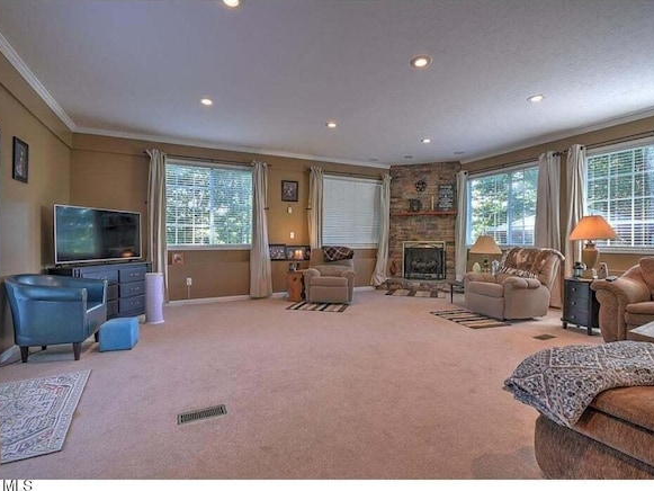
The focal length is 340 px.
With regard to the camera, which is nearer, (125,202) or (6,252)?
(6,252)

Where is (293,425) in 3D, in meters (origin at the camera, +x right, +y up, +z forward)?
(-0.19, -1.02, 1.94)

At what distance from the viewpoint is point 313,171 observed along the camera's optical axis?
21.1 feet

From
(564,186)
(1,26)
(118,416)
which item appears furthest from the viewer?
(564,186)

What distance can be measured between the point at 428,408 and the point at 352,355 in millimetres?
1048

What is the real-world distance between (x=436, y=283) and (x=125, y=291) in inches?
213

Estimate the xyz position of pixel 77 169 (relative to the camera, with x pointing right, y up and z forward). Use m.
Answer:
(-3.56, 1.09, 4.85)

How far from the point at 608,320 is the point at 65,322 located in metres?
5.00

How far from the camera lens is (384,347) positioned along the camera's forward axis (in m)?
3.35

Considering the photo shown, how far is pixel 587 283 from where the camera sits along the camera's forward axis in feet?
12.8

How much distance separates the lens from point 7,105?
3036mm

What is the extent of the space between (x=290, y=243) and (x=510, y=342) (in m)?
4.02

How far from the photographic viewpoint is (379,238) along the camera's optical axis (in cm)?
713

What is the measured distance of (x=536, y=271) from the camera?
15.4 ft

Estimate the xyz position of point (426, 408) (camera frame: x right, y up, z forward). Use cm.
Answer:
(62, -102, 214)

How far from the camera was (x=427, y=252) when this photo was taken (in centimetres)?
716

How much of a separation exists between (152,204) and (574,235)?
5.78 metres

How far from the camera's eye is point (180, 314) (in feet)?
15.6

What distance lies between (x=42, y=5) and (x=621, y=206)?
6.36m

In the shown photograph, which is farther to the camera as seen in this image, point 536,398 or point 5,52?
point 5,52

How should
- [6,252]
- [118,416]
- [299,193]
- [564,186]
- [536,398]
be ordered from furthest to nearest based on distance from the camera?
[299,193], [564,186], [6,252], [118,416], [536,398]

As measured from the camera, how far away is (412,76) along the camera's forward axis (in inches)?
129

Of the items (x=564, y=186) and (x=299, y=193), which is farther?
(x=299, y=193)
